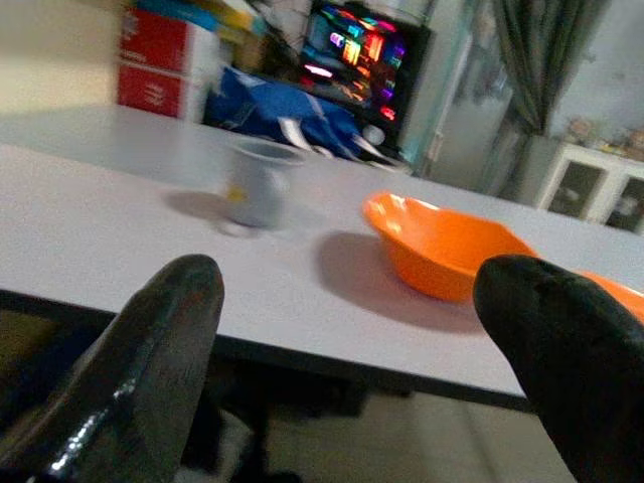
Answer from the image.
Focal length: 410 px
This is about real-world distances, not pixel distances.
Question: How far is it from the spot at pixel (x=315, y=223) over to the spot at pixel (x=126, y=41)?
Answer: 65.4 centimetres.

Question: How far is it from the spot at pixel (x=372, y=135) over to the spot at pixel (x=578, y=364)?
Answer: 109.4 centimetres.

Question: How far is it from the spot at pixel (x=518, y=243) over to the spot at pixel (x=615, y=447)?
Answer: 40.9 centimetres.

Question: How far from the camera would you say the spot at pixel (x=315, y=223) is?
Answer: 50.2 centimetres.

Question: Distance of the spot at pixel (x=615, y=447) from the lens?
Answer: 6.2 centimetres.

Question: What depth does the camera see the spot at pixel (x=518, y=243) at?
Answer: 43.4 centimetres.

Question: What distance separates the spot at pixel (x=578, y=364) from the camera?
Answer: 6.8 centimetres.

